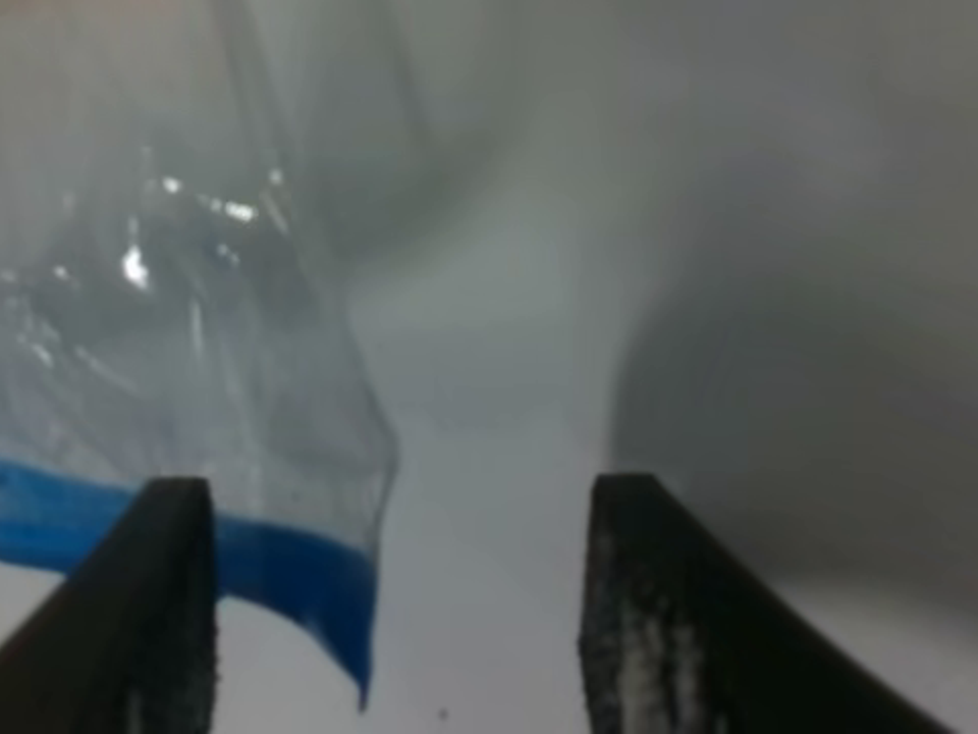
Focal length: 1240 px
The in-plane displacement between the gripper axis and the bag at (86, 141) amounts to 40 millimeters left and 19 millimeters up.
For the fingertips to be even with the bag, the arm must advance 73 millimeters.
